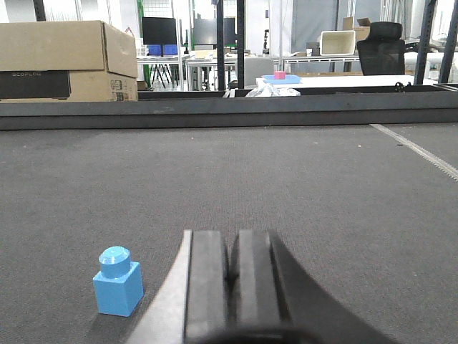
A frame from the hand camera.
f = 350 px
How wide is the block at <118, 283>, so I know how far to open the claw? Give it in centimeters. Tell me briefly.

The true width of the block at <118, 283> is 4.6 centimeters.

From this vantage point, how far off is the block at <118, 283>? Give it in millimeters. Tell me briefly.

The distance between the lens and the block at <118, 283> is 318 millimeters.

